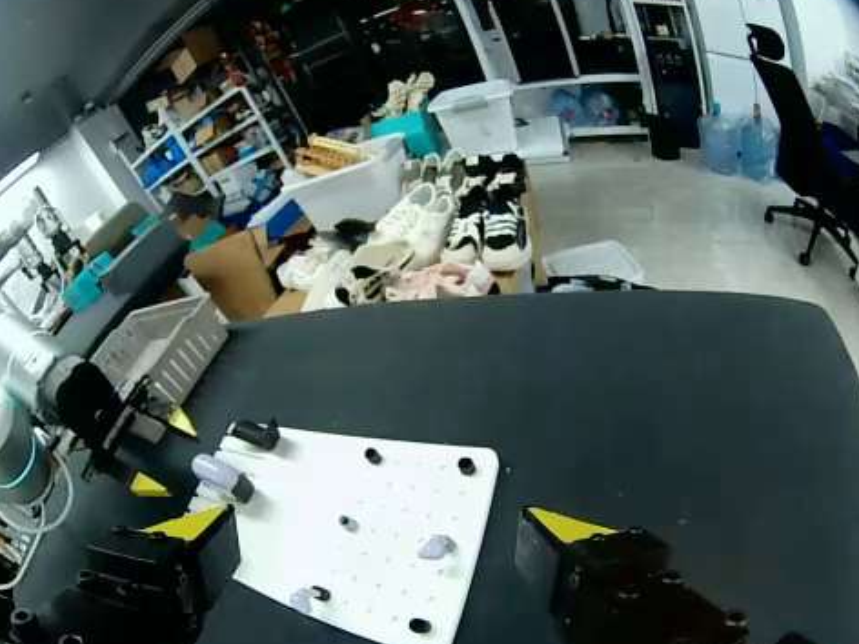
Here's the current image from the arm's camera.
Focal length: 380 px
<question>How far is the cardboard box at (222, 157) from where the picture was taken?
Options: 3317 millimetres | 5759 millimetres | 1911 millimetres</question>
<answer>3317 millimetres</answer>
